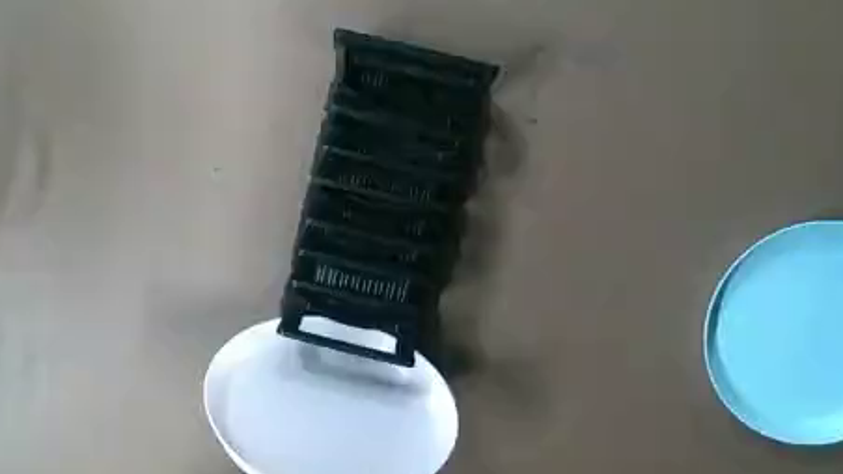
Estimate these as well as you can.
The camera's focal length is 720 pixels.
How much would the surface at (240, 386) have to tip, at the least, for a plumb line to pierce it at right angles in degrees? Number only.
66

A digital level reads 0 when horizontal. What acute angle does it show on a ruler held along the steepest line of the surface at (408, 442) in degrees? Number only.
75

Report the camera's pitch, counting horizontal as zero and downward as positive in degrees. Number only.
86

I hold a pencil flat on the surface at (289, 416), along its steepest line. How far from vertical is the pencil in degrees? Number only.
18

